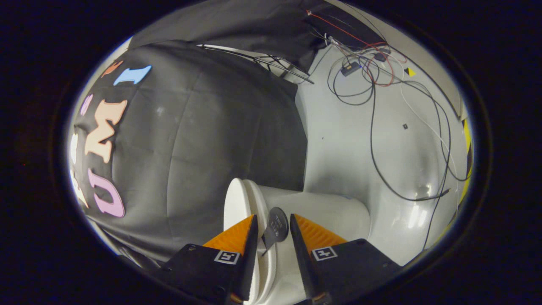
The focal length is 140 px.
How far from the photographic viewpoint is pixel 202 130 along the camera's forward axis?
500mm

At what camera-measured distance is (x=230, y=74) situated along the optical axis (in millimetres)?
528

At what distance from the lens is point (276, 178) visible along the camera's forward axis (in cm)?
63.4

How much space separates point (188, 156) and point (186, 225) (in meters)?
0.396

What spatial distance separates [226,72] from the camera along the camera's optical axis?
51.5cm

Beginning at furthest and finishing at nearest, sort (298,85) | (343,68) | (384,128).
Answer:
1. (298,85)
2. (343,68)
3. (384,128)

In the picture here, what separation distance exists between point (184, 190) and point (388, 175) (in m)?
0.719

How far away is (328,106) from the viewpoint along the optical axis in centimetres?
49.5

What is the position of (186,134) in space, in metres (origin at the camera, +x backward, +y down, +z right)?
(-0.475, -0.100, -0.365)

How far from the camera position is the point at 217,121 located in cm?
52.2

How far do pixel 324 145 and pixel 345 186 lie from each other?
7.92 inches

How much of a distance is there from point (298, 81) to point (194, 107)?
2.190 ft

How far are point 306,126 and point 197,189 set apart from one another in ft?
1.972

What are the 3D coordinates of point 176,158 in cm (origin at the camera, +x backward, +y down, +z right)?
(-46.3, 1.3, -41.1)

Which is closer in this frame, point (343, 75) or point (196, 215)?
point (343, 75)

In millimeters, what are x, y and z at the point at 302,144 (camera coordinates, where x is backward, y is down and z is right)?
(-660, -61, 133)

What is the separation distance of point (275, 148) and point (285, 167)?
116mm

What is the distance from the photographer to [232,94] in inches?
21.19

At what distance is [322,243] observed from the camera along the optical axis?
0.077 meters

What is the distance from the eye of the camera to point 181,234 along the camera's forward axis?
0.456 meters

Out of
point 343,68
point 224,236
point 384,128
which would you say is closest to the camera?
point 224,236

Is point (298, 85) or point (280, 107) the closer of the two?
point (280, 107)

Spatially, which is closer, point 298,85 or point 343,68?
point 343,68
